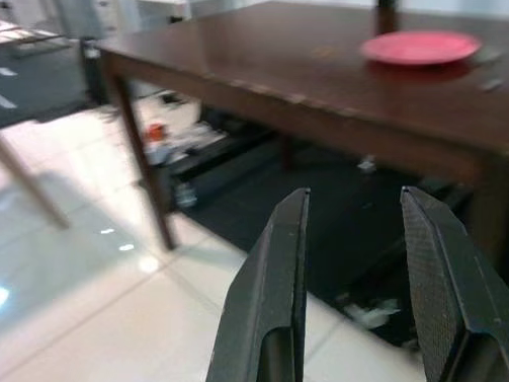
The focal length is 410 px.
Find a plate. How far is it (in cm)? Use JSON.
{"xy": [421, 45], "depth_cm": 79.9}
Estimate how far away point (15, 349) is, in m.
0.983
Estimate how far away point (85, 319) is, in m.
1.045
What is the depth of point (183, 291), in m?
1.114
